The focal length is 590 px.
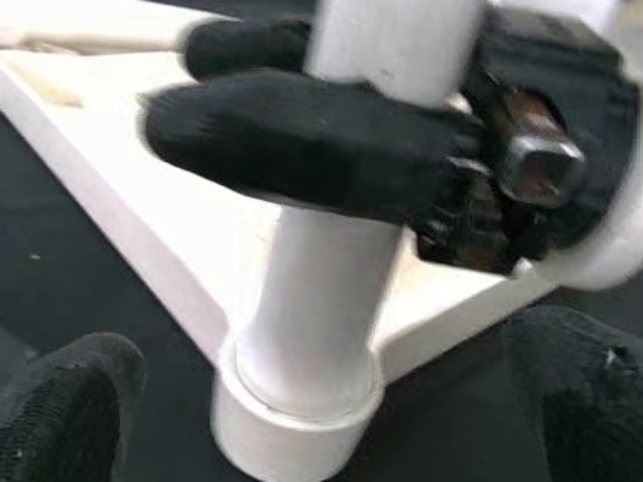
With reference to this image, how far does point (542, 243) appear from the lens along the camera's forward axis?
11.8cm

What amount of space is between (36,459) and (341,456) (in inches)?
5.46

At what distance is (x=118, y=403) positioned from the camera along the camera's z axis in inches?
3.36

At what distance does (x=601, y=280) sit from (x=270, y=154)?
2.87 inches

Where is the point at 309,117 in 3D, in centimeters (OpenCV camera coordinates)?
(-0.2, -2.1, 10.0)

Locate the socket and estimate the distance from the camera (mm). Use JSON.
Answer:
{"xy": [288, 432], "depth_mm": 171}

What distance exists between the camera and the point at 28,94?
307 millimetres

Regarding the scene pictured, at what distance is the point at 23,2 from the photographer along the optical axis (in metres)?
0.32

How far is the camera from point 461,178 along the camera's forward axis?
0.11m

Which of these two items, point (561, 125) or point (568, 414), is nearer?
point (568, 414)

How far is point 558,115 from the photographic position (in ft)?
0.36

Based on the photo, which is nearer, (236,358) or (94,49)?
(236,358)

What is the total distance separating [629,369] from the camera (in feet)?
0.24

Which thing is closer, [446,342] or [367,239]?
[367,239]

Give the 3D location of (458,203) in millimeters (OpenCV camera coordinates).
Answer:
(25, -7, 111)

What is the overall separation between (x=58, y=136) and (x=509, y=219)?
0.25 metres

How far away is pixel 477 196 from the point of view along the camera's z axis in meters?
0.11

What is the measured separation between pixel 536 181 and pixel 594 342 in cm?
3.2
